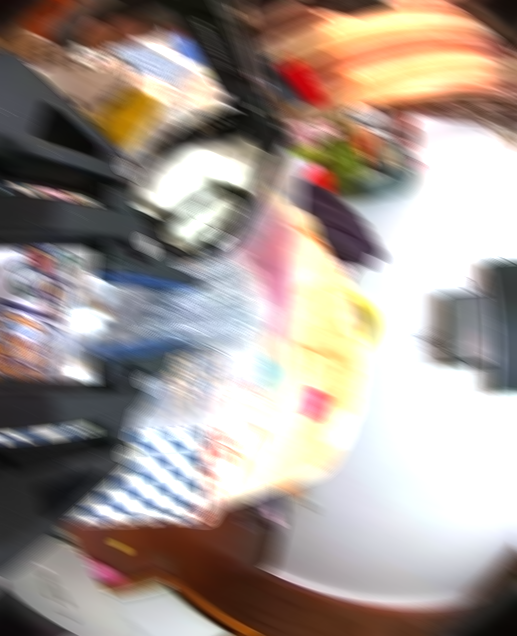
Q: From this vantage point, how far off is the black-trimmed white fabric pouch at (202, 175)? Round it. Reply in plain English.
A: I'd estimate 15 centimeters.
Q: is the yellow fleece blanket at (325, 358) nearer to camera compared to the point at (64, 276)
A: No
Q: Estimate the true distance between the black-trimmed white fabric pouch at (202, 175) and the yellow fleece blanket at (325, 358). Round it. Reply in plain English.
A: It comes to 59 centimeters.
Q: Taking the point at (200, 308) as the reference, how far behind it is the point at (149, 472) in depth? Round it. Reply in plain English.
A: About 4 centimeters.
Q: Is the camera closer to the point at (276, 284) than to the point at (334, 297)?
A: Yes
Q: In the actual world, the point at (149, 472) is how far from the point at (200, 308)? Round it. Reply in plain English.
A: Close to 16 centimeters.
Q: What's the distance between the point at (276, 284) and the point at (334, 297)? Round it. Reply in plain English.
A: The distance is about 55 centimeters.
